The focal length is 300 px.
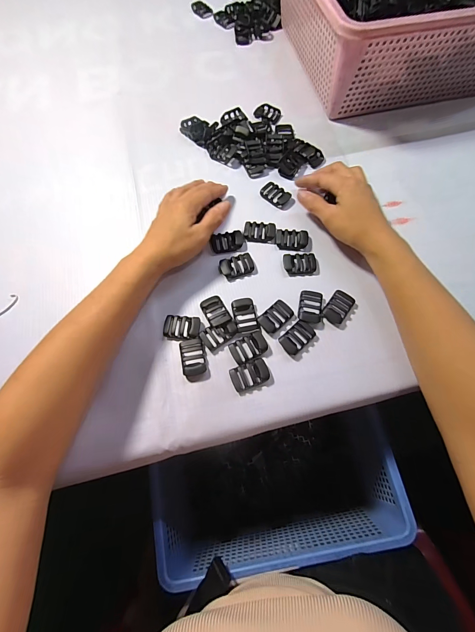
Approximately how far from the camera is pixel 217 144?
1.374 ft

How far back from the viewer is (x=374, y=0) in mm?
412

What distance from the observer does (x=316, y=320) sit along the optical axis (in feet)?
1.07

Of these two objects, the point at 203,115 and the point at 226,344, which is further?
the point at 203,115

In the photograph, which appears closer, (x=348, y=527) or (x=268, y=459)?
(x=348, y=527)

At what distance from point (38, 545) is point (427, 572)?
0.40 meters

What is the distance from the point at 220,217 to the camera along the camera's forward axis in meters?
0.34

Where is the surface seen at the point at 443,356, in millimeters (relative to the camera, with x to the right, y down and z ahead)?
(181, 36, 262)

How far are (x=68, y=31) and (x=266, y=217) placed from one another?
0.52 metres

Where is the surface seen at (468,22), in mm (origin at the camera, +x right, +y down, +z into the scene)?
(275, -350, 355)

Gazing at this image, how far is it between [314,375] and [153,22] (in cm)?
66.7

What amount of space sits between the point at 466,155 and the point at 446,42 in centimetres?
13.9

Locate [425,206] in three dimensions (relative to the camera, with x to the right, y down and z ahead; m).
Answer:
(0.271, -0.157, 0.431)

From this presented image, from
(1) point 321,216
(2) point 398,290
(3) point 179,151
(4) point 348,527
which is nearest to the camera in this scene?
(2) point 398,290

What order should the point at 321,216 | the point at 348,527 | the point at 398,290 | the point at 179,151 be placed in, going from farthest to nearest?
the point at 179,151, the point at 348,527, the point at 321,216, the point at 398,290

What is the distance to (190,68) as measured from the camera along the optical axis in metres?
0.48

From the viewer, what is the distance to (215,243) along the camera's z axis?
36.0 centimetres

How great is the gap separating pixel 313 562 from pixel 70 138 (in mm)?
622

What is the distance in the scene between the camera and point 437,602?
1.035 ft

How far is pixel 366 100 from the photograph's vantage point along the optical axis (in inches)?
16.66

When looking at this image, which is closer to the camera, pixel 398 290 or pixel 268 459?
pixel 398 290

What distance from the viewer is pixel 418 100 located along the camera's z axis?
1.507ft

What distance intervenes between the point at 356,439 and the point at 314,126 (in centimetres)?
46.9
